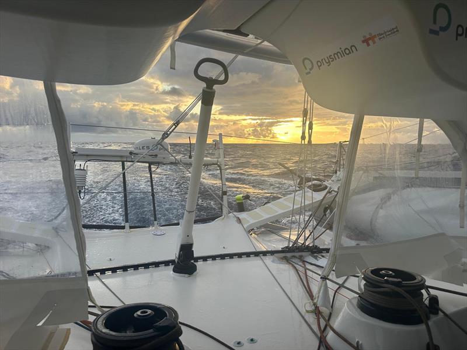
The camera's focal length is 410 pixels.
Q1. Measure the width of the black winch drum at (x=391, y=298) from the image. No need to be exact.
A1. ~0.2m.

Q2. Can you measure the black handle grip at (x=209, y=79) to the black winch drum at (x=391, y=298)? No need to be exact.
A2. ~1.1m.

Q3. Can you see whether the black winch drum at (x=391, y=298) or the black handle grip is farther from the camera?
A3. The black handle grip.

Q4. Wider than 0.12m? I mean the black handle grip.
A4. Yep.

